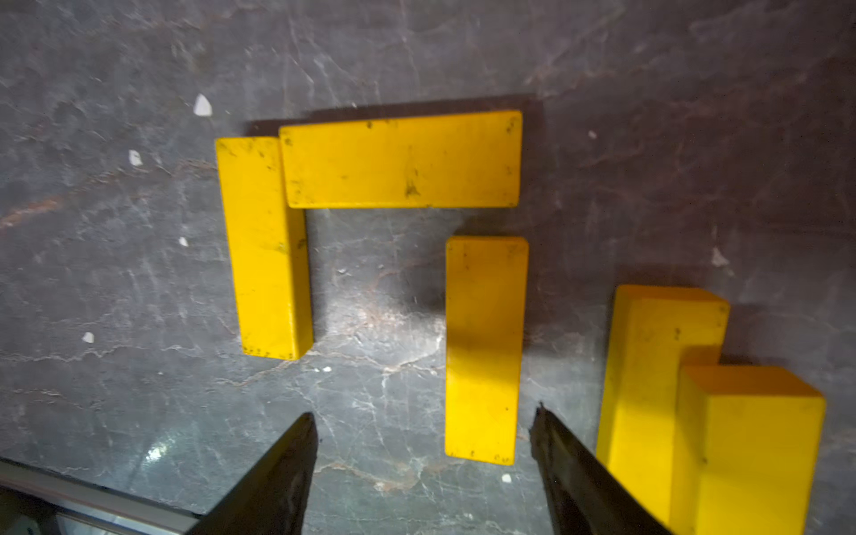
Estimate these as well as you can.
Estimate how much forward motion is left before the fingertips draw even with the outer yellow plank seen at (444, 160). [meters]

Depth-wise, along the approach, the outer yellow plank seen at (444, 160) lies in front of the fingers by 0.050 meters.

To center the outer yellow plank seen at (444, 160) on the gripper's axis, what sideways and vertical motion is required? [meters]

The sideways and vertical offset from the gripper's axis to the outer yellow plank seen at (444, 160) is 0.007 meters to the right and 0.070 meters up.

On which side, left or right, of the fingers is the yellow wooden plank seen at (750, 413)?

Horizontally, the yellow wooden plank seen at (750, 413) is offset from the gripper to the right.

